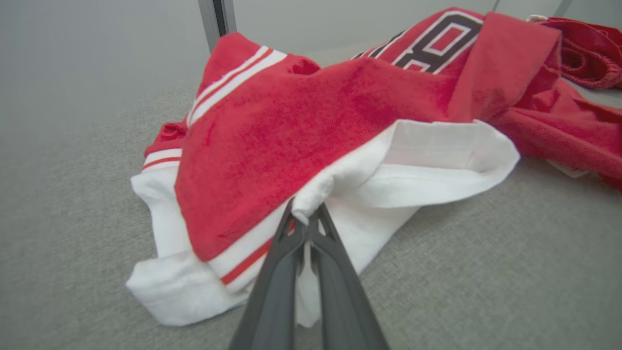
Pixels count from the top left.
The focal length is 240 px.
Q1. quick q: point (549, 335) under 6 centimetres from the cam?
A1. nope

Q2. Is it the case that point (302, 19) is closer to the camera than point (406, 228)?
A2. nope

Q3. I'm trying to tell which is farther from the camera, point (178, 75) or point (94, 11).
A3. point (178, 75)

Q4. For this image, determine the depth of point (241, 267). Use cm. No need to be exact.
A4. 10

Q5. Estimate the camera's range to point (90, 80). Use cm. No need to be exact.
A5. 48

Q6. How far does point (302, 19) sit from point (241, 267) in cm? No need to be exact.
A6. 68

